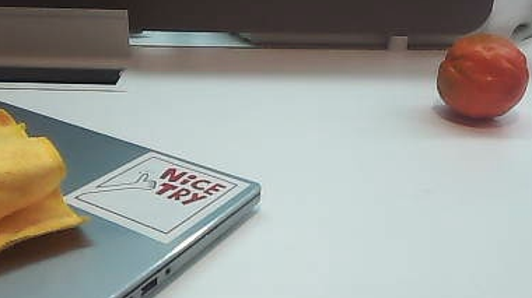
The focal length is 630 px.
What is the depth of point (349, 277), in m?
0.38
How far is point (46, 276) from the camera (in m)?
0.34
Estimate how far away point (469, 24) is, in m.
0.76
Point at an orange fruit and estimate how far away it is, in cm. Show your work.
Position in the image: (483, 72)
Edge pixels: (483, 34), (483, 118)
Apparent size = 118 − 34 = 84 px
True size ≈ 7.4 cm
Depth = focal length × true size / apparent size = 630 × 7.4 / 84 = 55.5 cm
